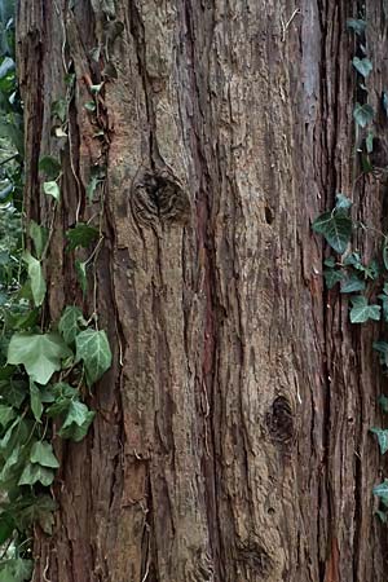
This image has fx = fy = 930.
Quick check: width of the bark knot @ (158, 198) in inches? 2.9
Taking depth into account, what's the distance between the bark knot @ (158, 198) and the ivy leaf @ (38, 355) in inches? 8.8
Compute the depth of the bark knot @ (158, 198) in camera coordinates. Measure in inches. 40.6
For a two-finger grasp, how wide is the ivy leaf @ (38, 355) in inches? 2.8
